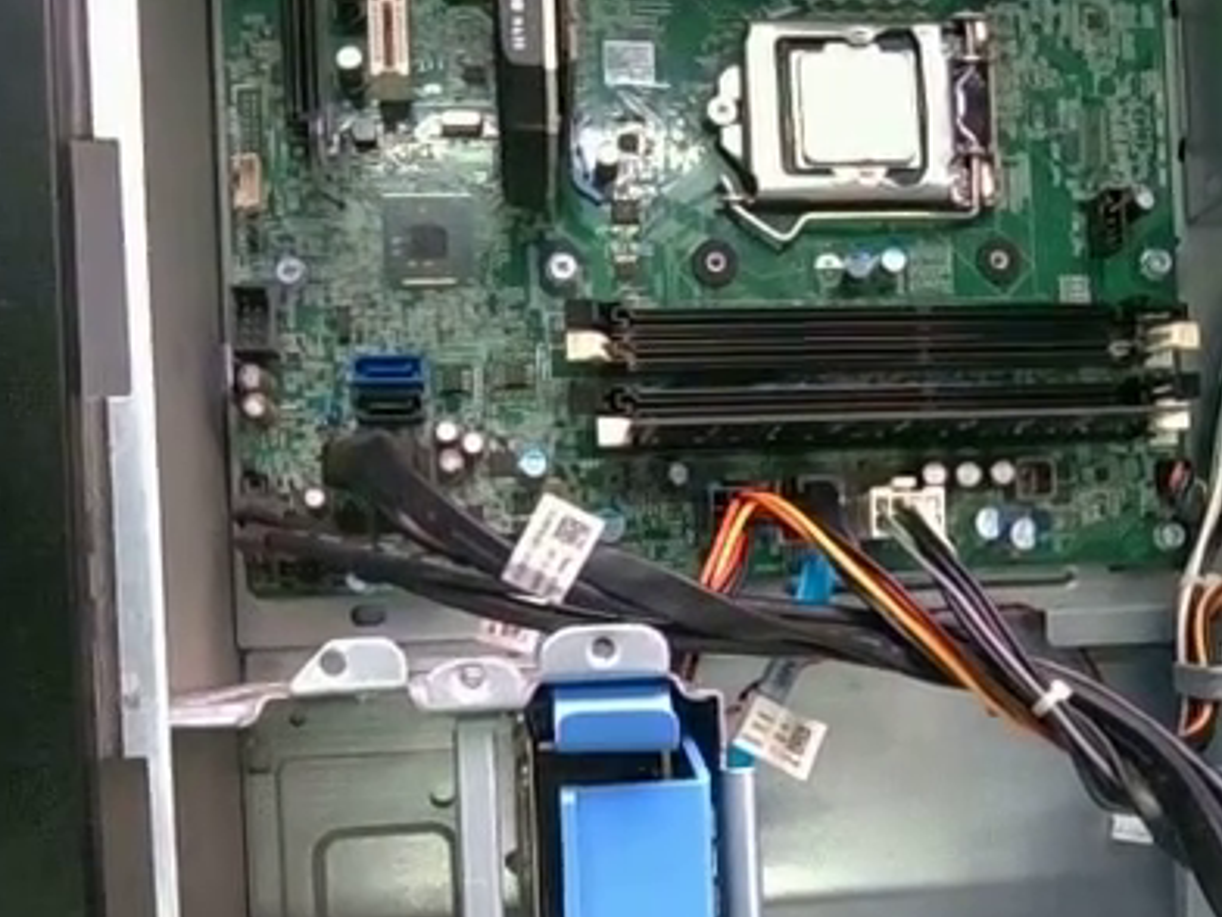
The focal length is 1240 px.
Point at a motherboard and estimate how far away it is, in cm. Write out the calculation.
Location: (665, 188)
Endpoints: (232, 221), (1173, 221)
Size in pixels = 1173 - 232 = 941 px
Real size ~ 24.3 cm
Distance from the camera = focal length * real size / size in pixels = 1240 * 24.3 / 941 = 32.0 cm
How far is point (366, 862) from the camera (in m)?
0.32
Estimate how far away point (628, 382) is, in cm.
30.2
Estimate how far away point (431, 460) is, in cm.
30.0
